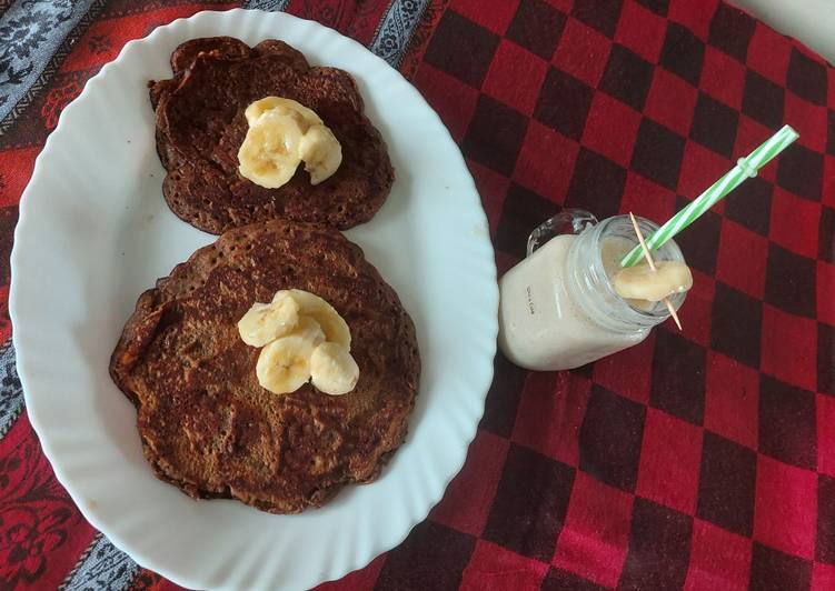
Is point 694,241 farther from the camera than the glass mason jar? yes
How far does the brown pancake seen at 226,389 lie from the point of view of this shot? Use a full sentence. The distance from the camera to the brown pancake seen at 226,389 is 453 mm.
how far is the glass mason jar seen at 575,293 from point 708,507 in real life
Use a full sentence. Point 708,507 and the glass mason jar seen at 575,293 are 161 mm apart.
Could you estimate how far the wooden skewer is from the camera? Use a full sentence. The distance from the camera to the wooden skewer comes out to 431 mm.
